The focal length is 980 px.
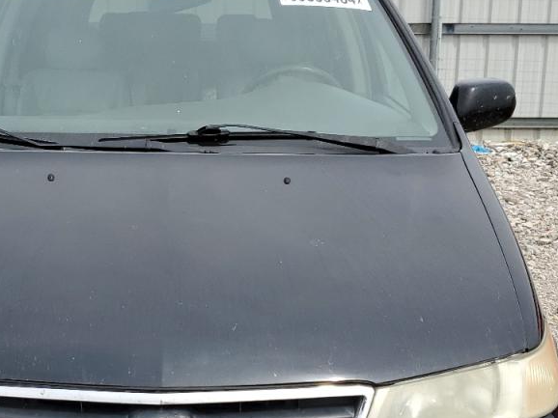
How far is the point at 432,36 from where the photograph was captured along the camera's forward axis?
11.0 meters

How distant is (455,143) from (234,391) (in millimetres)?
1285

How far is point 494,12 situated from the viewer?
11058 millimetres

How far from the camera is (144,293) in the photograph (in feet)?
6.66

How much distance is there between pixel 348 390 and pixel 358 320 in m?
0.18

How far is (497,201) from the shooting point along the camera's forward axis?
2532 mm

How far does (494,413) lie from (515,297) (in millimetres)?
306

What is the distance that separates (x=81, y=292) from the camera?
203 cm

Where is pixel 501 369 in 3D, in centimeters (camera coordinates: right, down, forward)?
(46, 33, 207)

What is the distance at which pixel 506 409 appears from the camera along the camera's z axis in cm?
204

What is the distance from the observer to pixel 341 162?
2.67 m

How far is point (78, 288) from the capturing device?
2045 mm

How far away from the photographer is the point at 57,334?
75.5 inches

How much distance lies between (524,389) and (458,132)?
102 centimetres

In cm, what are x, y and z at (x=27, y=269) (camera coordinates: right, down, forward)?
(-55, 13, 210)

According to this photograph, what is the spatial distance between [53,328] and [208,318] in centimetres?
31

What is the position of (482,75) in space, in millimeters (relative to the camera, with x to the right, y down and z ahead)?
(2210, -1455, 11165)

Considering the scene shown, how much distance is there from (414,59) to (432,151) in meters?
0.50
